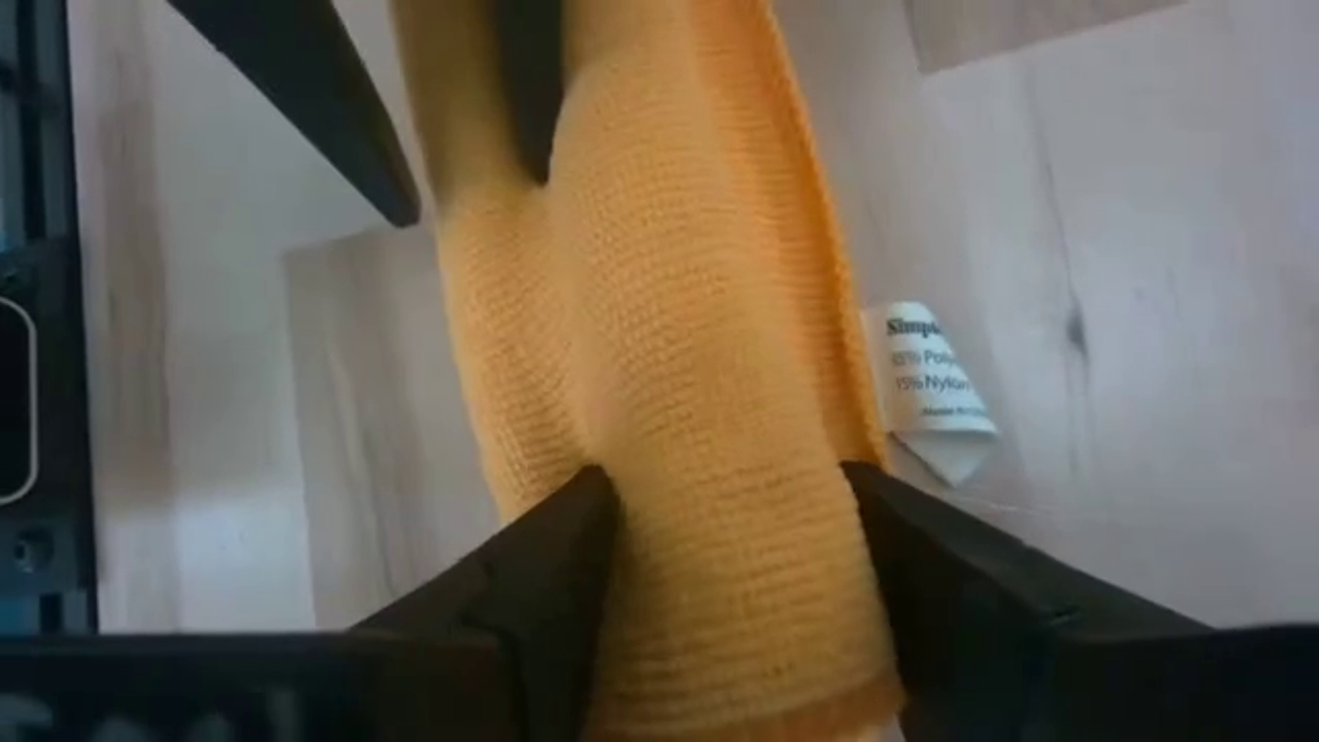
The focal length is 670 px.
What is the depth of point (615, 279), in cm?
10.1
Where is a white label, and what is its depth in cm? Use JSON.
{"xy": [932, 392], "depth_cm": 10.4}
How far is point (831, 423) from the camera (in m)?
0.106
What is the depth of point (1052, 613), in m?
0.060
